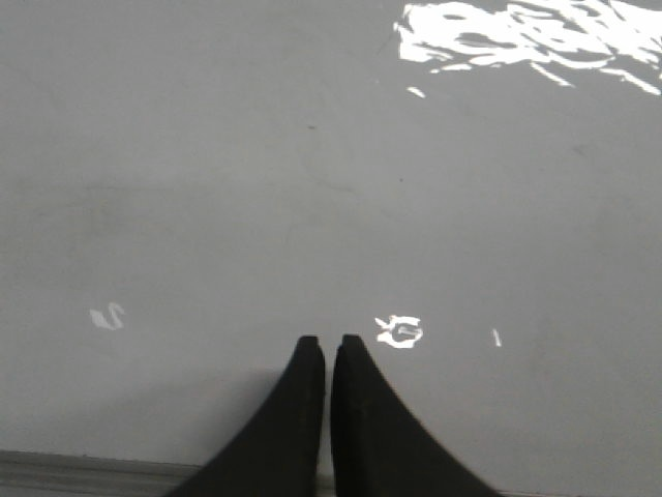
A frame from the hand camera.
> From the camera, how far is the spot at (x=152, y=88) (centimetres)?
About 16.3 centimetres.
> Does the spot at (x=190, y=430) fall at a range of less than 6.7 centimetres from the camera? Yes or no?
No.
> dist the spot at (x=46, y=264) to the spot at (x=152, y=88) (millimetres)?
It comes to 62 millimetres.
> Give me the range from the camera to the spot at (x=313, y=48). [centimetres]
Approximately 16.2 centimetres.
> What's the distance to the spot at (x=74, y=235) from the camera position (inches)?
I'd estimate 6.1 inches.
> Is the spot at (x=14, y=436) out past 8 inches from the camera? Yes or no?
No.
